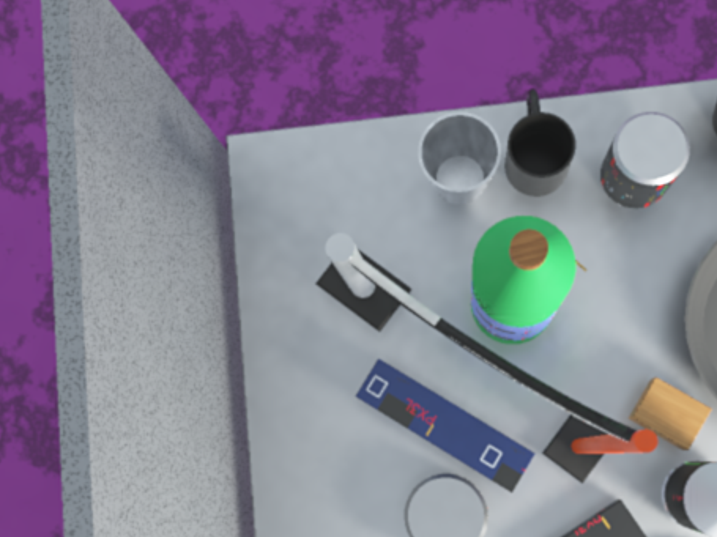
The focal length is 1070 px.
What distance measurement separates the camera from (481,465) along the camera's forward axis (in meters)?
1.077

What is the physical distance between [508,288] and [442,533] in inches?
12.48

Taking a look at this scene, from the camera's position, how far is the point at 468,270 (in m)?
1.150

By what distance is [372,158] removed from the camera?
3.880ft

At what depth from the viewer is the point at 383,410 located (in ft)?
3.595

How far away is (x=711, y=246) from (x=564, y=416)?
0.784 ft

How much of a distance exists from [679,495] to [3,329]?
1295 mm

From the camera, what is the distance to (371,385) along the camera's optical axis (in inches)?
43.37

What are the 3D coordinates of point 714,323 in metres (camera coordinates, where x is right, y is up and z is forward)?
(0.372, -0.058, 1.111)

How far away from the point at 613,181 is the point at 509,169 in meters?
0.107

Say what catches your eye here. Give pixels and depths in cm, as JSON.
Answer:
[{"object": "box", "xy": [445, 425], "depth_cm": 108.7}]

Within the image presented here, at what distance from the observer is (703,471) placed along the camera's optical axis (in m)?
0.962

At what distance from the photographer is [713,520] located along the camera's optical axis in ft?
3.082

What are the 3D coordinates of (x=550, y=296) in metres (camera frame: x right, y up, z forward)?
(0.161, -0.024, 0.890)

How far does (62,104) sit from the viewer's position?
29.76 inches
